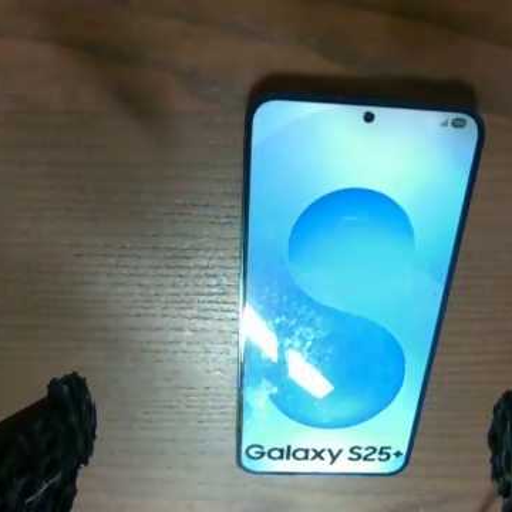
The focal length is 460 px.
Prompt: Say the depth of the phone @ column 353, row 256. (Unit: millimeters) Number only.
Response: 160

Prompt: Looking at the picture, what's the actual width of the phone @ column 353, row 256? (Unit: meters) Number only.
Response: 0.074

